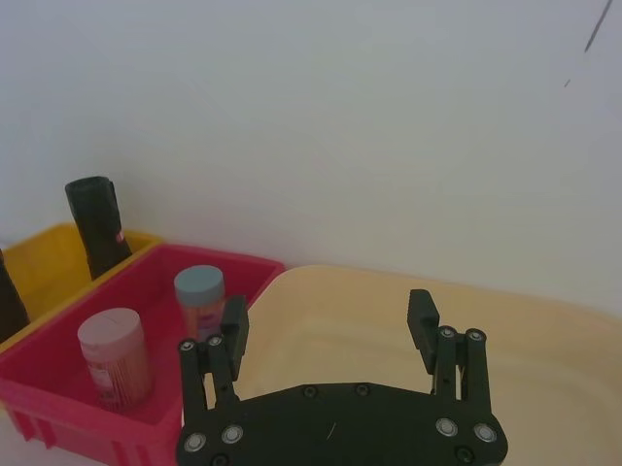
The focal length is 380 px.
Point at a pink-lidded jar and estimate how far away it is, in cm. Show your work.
Pixel: (111, 337)
Edges: (104, 310), (130, 407)
Size in the image = √((130 − 104)² + (407 − 310)²) = 100 px
Real size ≈ 9.1 cm
Depth = focal length × real size / size in the image = 380 × 9.1 / 100 = 34.6 cm
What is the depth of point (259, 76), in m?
0.38
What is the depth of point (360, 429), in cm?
10.2
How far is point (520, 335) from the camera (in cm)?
38.2
